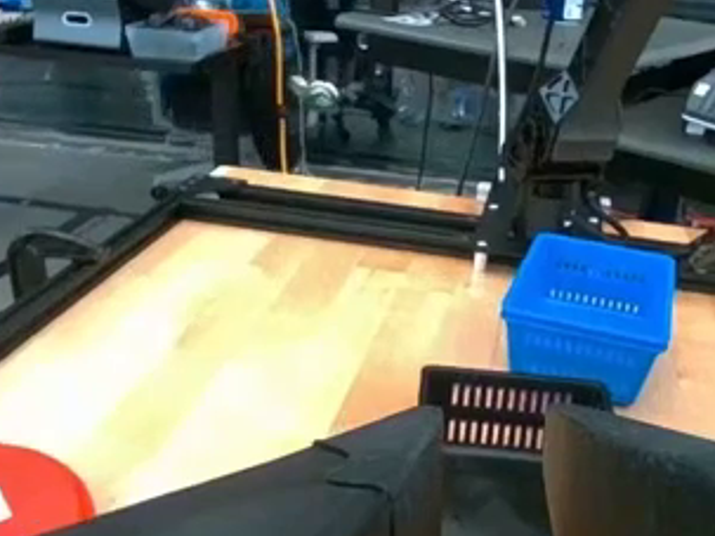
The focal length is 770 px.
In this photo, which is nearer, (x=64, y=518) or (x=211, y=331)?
(x=64, y=518)

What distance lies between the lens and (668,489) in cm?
6.6

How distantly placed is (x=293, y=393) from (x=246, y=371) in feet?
0.15

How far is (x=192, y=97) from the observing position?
261.3cm

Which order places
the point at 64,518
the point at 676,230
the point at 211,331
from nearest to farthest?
1. the point at 64,518
2. the point at 211,331
3. the point at 676,230

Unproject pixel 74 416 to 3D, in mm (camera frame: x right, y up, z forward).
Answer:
(-191, -102, 531)

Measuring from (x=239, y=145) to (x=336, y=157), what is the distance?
787mm

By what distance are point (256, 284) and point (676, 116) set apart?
70.8cm

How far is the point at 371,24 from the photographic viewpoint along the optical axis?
1269 millimetres

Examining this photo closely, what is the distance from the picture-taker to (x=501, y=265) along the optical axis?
2.603 feet

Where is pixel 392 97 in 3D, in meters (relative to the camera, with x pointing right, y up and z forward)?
(0.162, 0.741, 3.401)

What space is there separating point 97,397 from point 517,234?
447 millimetres

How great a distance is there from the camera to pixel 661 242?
79.9 centimetres

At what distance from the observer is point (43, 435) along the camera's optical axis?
511 millimetres

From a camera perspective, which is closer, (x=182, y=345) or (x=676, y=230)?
(x=182, y=345)

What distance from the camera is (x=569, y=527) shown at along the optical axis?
0.09m

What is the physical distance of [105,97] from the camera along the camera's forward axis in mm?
3729

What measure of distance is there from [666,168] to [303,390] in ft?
2.12

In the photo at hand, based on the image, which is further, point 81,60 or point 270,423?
point 81,60

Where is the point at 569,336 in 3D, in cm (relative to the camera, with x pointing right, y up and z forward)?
(15.6, -5.0, 54.9)

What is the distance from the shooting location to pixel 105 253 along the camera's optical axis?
72.7 centimetres

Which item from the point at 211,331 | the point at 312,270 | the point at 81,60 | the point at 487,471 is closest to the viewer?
the point at 487,471

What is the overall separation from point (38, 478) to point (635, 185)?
84.6cm
